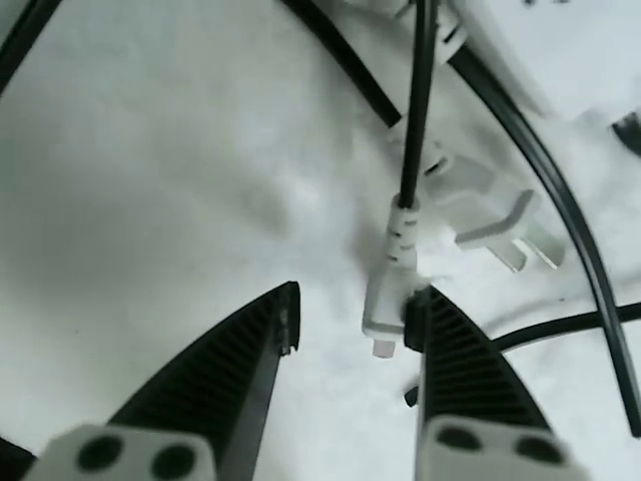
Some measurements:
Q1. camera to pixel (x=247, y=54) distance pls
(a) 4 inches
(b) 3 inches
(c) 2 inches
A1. a

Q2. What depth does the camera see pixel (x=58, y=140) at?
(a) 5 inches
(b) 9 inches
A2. a

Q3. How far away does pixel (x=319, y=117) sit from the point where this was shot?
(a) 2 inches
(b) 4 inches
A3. b

